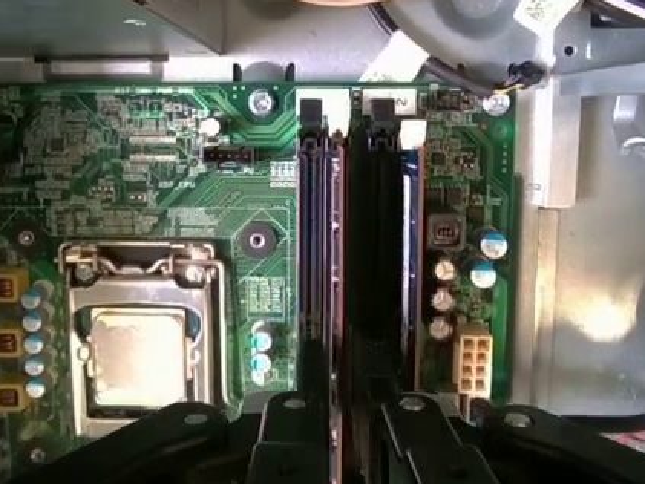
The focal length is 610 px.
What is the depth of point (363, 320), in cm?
16.7
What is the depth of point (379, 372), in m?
0.137
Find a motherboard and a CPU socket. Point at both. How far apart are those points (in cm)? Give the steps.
Motherboard: at (42, 265), depth ~ 19.6 cm
CPU socket: at (144, 299), depth ~ 19.2 cm
Gap in the image plane ~ 3.6 cm
Depth gap = 19.6 - 19.2 = 0.4 cm
Distance = sqrt(gap in the image plane**2 + depth gap**2) = sqrt(3.6**2 + 0.4**2) = 3.6 cm
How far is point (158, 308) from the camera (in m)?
0.193
